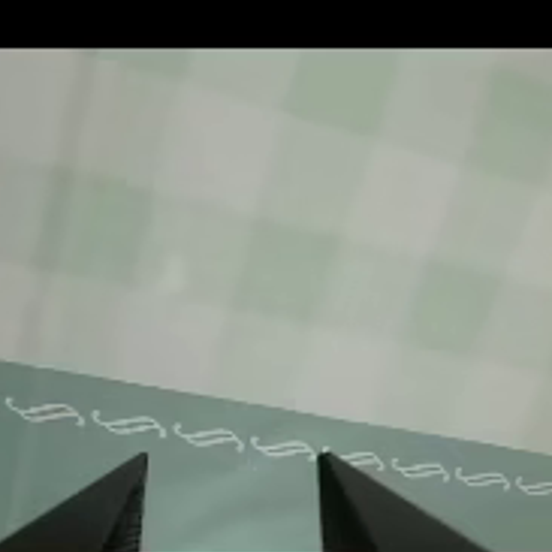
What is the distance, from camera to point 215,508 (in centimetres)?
32.1

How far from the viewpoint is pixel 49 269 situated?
10.84 inches

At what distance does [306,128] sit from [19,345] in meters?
0.15

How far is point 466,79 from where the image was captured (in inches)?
11.93

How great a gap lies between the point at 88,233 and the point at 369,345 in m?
0.14

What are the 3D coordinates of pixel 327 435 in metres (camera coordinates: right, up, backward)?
(0.025, -0.077, -0.328)

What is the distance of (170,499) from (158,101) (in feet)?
0.58

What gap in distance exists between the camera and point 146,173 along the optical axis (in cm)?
27.7

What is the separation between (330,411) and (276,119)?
136mm

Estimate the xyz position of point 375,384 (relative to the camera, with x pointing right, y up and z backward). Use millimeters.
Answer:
(47, -52, -328)

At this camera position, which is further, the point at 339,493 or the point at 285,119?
the point at 285,119

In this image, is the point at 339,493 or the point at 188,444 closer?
the point at 339,493

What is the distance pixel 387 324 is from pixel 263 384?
0.06 metres

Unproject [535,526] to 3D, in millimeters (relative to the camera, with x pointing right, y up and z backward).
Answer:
(140, -135, -374)

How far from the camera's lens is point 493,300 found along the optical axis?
334mm

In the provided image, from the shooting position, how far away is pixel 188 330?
11.70 inches

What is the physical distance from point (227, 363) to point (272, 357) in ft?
0.07

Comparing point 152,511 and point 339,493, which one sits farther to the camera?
point 152,511

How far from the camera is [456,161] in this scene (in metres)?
0.31

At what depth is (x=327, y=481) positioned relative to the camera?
180 mm

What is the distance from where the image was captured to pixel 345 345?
1.047 feet
